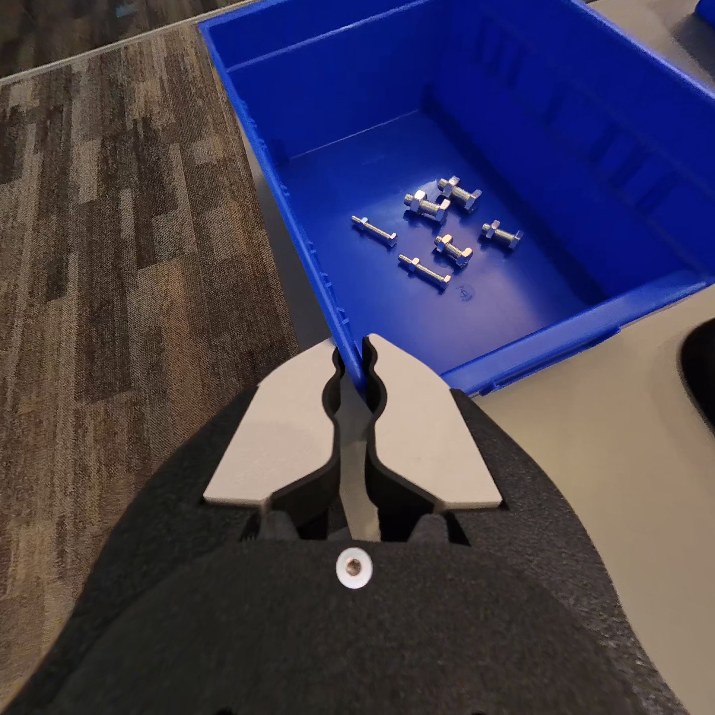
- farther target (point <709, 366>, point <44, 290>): Point <44, 290>.
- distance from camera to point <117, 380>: 1.04 m.
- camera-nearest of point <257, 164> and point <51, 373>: Point <257, 164>.
